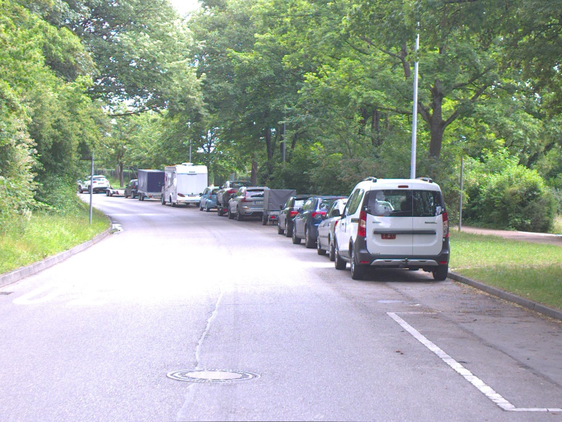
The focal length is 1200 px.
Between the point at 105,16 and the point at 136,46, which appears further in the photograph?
the point at 105,16

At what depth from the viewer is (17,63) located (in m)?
22.0

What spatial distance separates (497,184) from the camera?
50110mm

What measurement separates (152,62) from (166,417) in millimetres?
40473

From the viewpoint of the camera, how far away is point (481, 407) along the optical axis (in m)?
8.71

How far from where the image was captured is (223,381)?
9823 millimetres

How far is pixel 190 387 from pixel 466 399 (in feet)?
7.04

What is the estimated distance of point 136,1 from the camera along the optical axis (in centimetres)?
5419

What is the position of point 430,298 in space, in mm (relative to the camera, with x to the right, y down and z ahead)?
(2219, 1296, 17957)

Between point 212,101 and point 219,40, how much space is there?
18.3 ft

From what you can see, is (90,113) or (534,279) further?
(90,113)

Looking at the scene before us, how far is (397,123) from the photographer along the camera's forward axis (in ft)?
149

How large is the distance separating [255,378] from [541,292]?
847cm

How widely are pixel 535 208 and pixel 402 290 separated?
87.9 ft

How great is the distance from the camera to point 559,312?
15.2m

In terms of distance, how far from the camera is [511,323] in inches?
575

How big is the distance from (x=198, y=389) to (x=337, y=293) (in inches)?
371

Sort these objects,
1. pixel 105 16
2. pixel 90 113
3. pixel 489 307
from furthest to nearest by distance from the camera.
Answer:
1. pixel 105 16
2. pixel 90 113
3. pixel 489 307

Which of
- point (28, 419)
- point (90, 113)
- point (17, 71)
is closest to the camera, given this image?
point (28, 419)

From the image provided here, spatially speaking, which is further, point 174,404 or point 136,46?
point 136,46

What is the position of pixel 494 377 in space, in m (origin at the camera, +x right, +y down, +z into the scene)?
(1.81, 1.40, 10.25)

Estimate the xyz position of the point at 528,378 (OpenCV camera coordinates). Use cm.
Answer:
(209, 140, 1021)

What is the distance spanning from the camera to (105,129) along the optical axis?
39.9 metres
